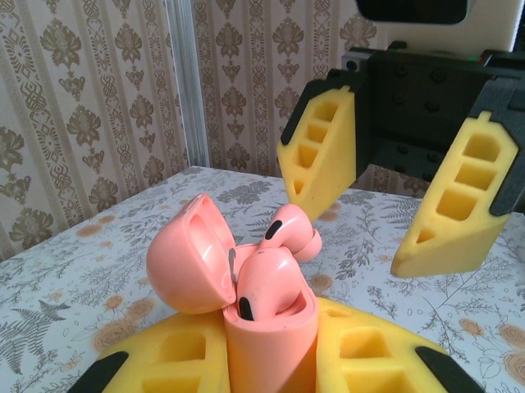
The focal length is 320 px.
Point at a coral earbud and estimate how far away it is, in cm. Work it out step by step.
Location: (271, 276)
Endpoints: (237, 286), (302, 282)
Size in the image = √((302 − 237)² + (286 − 282)²) = 65 px
Real size ≈ 1.6 cm
Distance from the camera = focal length × real size / size in the image = 320 × 1.6 / 65 = 7.9 cm
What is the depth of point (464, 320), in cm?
33.7
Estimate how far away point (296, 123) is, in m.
0.149
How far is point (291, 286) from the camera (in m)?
0.074
